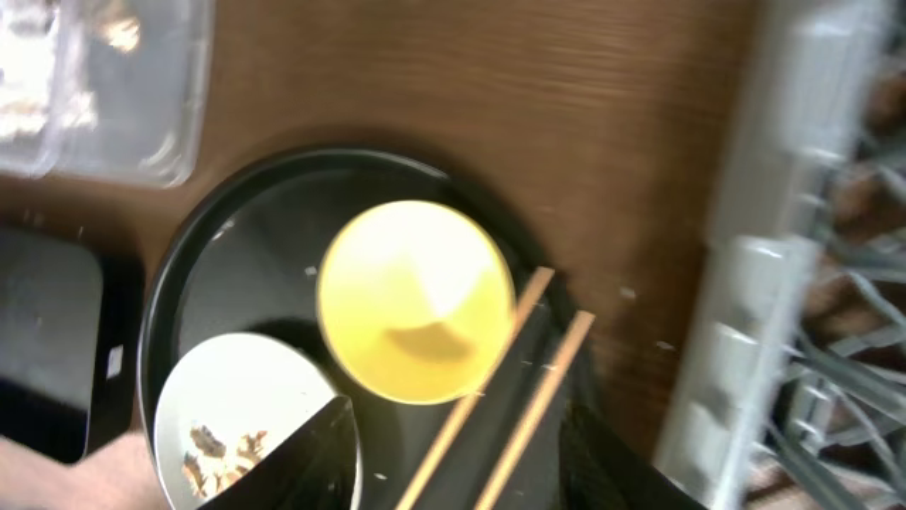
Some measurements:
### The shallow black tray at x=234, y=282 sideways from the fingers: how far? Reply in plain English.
The left/right gap between the gripper fingers and the shallow black tray at x=234, y=282 measures 17.7 cm to the left.

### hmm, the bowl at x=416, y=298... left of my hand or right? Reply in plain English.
Relative to my fingers, the bowl at x=416, y=298 is on my left.

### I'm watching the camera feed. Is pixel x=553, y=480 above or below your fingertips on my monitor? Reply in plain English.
Pixel x=553, y=480 appears below the fingertips in the image.

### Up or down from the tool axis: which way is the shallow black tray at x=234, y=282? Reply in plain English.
To aim directly at the shallow black tray at x=234, y=282, the end effector must shift, in its own frame, down.

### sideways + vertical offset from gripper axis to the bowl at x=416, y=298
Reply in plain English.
To line the gripper up with the bowl at x=416, y=298 in its own frame, it should move 2.3 cm to the left and 8.6 cm down.

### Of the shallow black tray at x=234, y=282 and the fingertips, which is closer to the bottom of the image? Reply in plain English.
The fingertips are nearer the bottom of the image than the shallow black tray at x=234, y=282.

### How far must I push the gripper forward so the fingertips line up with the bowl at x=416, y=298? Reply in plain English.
Along where the gripper points, the separation between its tips and the bowl at x=416, y=298 is 20.0 cm.

